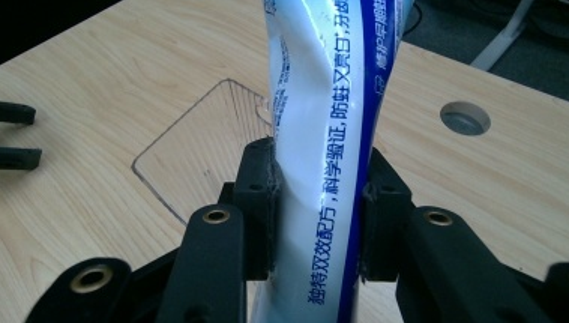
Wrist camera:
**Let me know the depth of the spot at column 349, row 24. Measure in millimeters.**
70

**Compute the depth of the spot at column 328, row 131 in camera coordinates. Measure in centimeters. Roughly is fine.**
7

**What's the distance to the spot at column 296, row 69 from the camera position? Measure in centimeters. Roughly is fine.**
8

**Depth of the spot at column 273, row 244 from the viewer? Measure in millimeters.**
81

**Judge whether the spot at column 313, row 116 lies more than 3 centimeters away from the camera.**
Yes.

